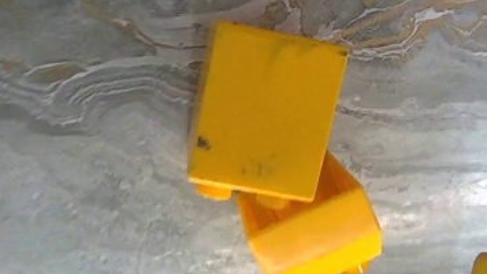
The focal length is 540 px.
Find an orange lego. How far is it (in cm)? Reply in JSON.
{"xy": [303, 243], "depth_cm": 13.2}
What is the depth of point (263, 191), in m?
0.130
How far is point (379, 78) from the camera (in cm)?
15.9
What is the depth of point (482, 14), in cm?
15.7
